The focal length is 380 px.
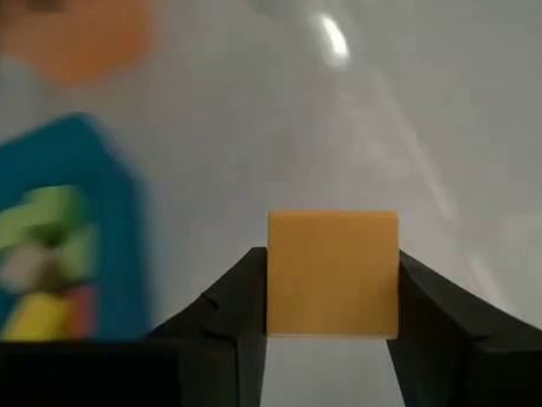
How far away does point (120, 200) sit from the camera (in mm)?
254

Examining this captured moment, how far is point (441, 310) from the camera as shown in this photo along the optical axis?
0.222 ft

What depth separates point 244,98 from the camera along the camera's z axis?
0.308 metres

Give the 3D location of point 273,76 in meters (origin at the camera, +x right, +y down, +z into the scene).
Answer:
(0.002, -0.104, 0.309)

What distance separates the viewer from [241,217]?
25.7 cm

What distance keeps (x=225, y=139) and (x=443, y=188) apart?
16.0cm

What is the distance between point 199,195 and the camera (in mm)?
276

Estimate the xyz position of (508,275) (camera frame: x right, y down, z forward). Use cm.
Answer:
(12.5, 3.8, 19.2)

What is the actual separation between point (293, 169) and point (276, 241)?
177 millimetres

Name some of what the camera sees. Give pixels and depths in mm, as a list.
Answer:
- orange-yellow block [332, 273]: 86 mm

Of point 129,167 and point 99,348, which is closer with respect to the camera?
point 99,348

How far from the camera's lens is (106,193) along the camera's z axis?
0.781ft

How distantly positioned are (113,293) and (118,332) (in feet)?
0.071

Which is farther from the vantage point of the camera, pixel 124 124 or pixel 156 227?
pixel 124 124

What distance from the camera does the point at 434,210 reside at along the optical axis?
0.220 metres

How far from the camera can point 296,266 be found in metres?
0.087

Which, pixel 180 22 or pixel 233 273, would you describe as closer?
pixel 233 273

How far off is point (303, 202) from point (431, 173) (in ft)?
0.270
